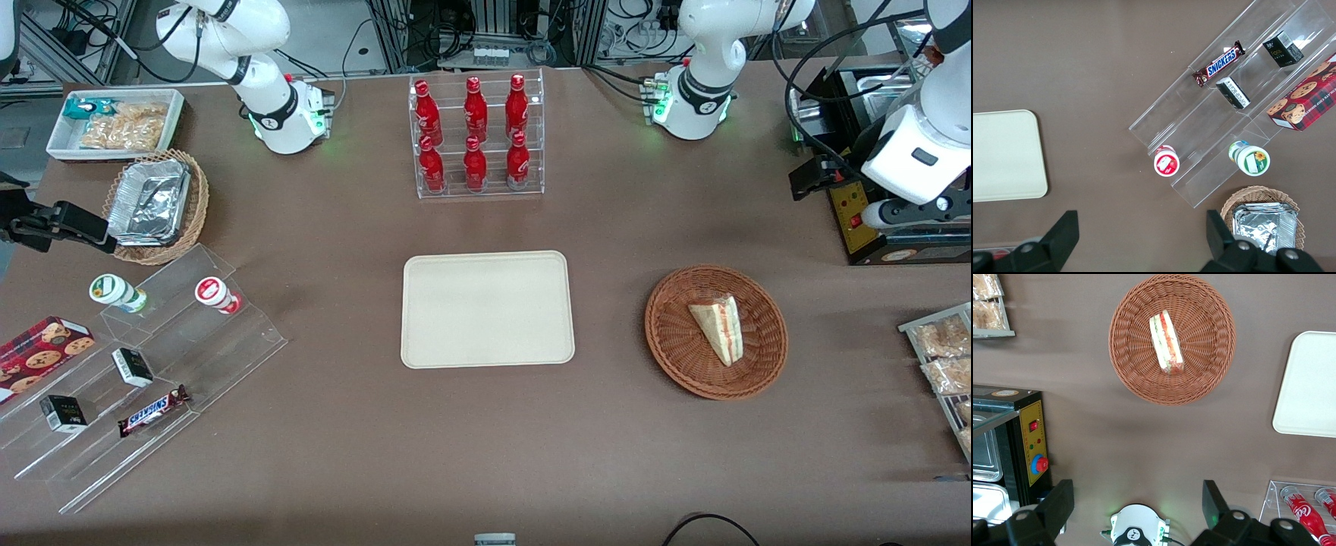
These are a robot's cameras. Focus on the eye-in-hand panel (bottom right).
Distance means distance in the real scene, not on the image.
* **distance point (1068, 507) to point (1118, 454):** 54.4 centimeters
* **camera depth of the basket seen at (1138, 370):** 57.4 centimeters
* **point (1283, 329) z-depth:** 52.5 centimeters
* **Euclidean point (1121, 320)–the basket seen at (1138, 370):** 12.8 centimeters
